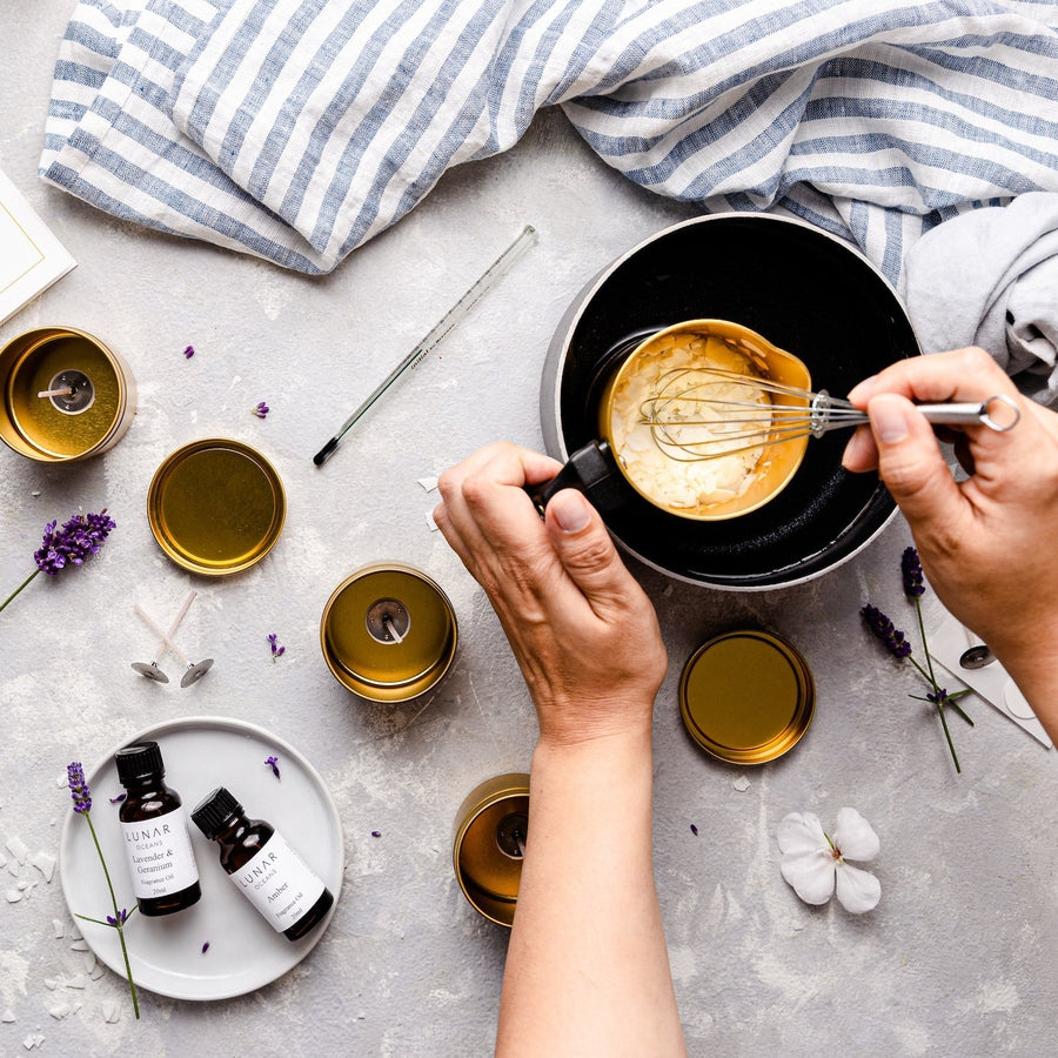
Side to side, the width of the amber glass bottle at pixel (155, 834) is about 28 millimetres.
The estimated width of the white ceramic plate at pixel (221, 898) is 130 millimetres.
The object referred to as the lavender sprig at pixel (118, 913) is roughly 117 millimetres long.
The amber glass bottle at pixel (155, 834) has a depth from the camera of 627 millimetres.
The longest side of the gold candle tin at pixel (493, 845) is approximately 67 millimetres.
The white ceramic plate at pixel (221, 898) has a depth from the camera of 656 millimetres.
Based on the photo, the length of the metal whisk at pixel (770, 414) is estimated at 158 millimetres.
